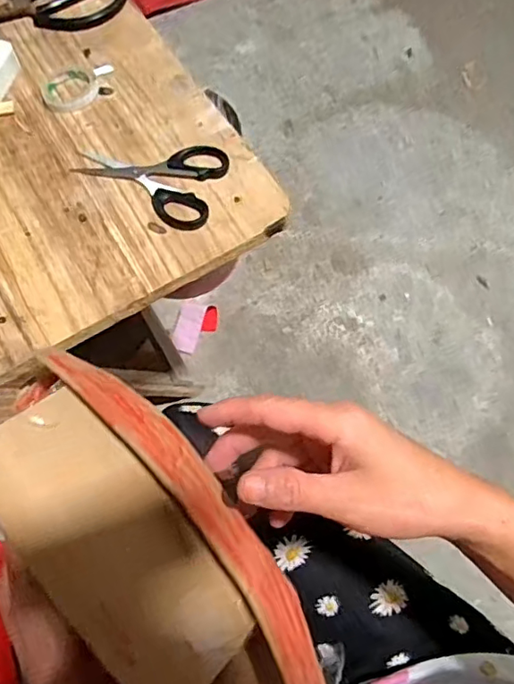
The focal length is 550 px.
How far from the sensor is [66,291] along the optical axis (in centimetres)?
44.9

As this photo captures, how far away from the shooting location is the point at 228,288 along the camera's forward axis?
1091mm

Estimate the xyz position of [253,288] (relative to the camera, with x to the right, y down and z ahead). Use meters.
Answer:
(-0.010, -0.098, 1.096)

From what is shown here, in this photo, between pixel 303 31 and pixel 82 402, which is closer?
pixel 82 402

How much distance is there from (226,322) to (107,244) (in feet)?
1.959

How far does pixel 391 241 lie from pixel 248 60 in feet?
1.926

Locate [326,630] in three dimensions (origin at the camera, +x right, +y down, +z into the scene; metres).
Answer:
(0.058, 0.243, 0.440)

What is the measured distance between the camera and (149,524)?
269mm

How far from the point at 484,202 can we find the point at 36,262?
101.9cm

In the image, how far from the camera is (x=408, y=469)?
273mm

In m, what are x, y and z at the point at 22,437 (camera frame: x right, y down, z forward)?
(-0.123, 0.050, 0.274)

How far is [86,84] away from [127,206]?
15.4 centimetres

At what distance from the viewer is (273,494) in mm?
269

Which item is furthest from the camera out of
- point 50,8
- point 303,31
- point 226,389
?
point 303,31

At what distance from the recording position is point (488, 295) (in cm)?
110.3

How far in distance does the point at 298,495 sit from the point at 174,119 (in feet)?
1.298

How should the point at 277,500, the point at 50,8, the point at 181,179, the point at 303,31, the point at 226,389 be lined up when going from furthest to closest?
the point at 303,31, the point at 226,389, the point at 50,8, the point at 181,179, the point at 277,500

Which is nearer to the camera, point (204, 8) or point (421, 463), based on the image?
point (421, 463)

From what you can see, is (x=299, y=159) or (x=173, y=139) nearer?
(x=173, y=139)

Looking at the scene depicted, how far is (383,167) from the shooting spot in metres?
1.252

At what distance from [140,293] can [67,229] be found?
94 mm

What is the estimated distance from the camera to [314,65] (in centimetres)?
137.7

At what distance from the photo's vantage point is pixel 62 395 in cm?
29.2
